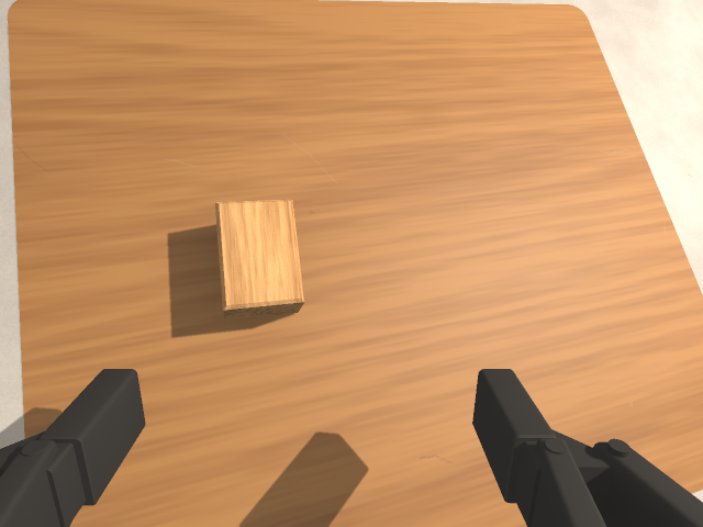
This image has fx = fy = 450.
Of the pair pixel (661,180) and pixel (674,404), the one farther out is pixel (661,180).
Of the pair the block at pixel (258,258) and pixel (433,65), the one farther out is pixel (433,65).
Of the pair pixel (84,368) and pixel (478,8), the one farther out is pixel (478,8).
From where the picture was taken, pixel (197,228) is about 18.8 centimeters away.
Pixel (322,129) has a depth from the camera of 21.5 centimeters.
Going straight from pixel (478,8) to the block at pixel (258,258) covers 20.7 centimeters.
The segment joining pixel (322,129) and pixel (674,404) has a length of 21.5 centimeters.
